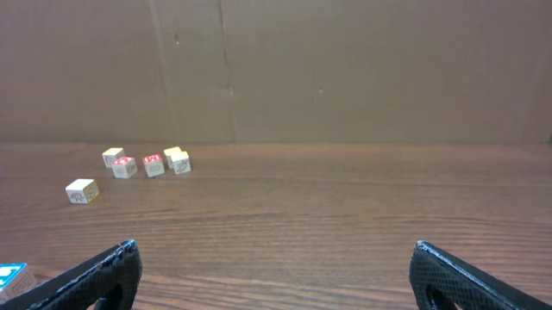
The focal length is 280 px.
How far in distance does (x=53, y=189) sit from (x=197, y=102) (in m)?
0.314

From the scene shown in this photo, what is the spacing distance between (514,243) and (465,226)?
50 mm

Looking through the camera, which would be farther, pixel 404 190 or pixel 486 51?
pixel 486 51

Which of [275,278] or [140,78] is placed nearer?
[275,278]

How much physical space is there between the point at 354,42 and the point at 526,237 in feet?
1.311

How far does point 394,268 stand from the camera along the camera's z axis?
1.010 ft

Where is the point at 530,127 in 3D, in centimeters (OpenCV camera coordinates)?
(51.9, -5.2, 55.9)

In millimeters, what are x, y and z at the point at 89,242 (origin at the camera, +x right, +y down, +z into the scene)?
(-247, 119, 372)

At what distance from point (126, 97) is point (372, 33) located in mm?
545

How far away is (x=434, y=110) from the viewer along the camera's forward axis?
1.864 feet

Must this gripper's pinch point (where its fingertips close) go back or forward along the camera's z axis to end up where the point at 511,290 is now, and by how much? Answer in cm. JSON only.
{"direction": "back", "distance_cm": 3.4}

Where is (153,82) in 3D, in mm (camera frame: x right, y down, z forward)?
(-266, -158, 615)

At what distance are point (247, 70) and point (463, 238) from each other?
46.6cm

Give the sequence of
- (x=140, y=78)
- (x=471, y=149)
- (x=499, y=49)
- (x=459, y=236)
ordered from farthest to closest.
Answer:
(x=140, y=78)
(x=471, y=149)
(x=499, y=49)
(x=459, y=236)

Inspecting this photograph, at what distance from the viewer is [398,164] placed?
519 millimetres

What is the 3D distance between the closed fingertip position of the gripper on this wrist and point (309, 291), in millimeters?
224

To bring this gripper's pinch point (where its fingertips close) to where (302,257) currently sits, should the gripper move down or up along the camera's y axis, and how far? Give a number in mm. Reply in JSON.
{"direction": "down", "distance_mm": 88}

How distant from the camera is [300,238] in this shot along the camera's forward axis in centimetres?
35.7

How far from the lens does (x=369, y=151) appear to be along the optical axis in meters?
0.575

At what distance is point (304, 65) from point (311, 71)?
2.0 cm

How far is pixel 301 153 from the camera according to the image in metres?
0.583

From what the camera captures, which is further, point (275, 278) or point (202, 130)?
point (202, 130)

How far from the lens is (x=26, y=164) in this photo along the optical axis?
60.2 cm

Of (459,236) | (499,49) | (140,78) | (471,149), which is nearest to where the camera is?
(459,236)

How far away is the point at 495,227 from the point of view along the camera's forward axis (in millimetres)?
356

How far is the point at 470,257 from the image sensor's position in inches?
12.43

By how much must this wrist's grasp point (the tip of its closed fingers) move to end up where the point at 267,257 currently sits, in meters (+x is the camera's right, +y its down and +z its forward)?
(-0.007, 0.089, 0.237)
